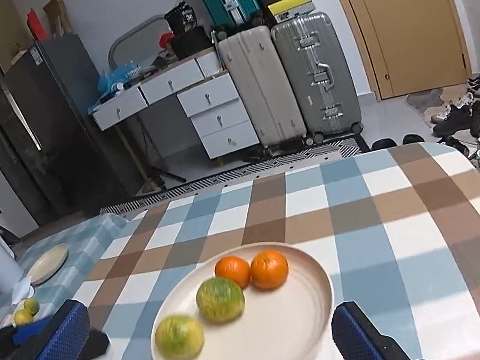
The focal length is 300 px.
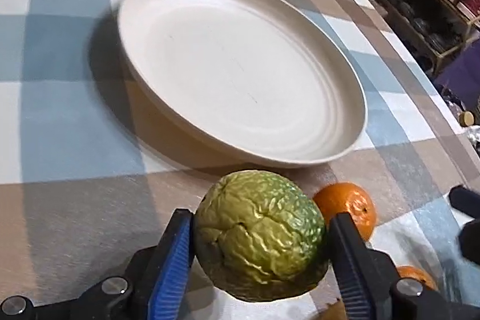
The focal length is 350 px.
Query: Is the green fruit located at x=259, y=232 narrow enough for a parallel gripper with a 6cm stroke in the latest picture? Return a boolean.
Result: true
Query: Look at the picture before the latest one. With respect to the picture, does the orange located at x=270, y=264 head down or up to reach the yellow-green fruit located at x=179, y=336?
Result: down
